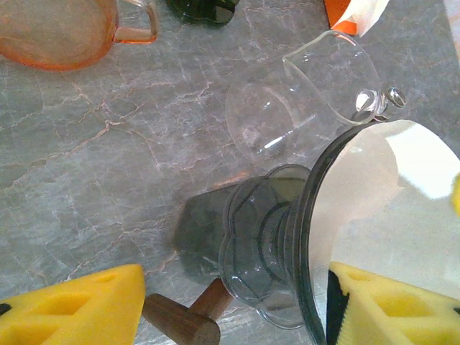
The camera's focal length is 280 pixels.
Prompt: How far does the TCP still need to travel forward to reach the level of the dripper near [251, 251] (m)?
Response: 0.058

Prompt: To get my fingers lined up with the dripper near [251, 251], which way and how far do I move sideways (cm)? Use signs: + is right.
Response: 1.3

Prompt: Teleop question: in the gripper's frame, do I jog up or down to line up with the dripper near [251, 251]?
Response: down

